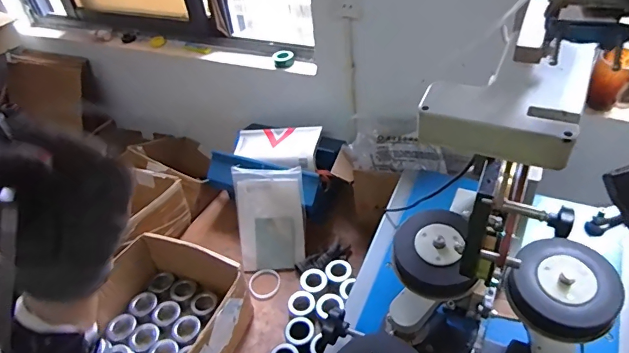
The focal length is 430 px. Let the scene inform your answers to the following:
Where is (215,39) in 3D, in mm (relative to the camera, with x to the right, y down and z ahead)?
(-319, -443, 1385)

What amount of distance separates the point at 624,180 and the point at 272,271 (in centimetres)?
101.3

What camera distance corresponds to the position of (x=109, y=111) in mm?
1699

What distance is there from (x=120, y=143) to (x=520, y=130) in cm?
172.0

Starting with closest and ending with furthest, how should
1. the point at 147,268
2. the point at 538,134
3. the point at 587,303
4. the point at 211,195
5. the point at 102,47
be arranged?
the point at 538,134, the point at 587,303, the point at 147,268, the point at 211,195, the point at 102,47

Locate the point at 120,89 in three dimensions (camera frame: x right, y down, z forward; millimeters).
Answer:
(-743, -332, 1637)

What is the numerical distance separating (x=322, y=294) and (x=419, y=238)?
47.6 cm

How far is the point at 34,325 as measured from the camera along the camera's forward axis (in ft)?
1.096

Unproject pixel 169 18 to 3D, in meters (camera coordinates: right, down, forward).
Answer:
(-0.478, -0.522, 1.414)

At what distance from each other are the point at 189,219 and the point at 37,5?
1107 millimetres

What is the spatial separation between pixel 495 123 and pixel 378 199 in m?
0.857

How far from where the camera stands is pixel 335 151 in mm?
1232

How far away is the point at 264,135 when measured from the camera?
4.220ft

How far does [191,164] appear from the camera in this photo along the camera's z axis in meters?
1.682

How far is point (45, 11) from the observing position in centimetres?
167.9

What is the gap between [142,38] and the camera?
148.6cm

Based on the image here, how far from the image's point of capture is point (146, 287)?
3.624 ft

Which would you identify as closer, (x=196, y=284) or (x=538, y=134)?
(x=538, y=134)

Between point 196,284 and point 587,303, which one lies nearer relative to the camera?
point 587,303

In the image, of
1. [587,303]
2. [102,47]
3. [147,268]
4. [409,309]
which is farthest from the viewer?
[102,47]

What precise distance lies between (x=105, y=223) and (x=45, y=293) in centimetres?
6.8

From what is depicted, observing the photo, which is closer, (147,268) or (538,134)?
(538,134)

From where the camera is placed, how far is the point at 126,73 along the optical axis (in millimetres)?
1590
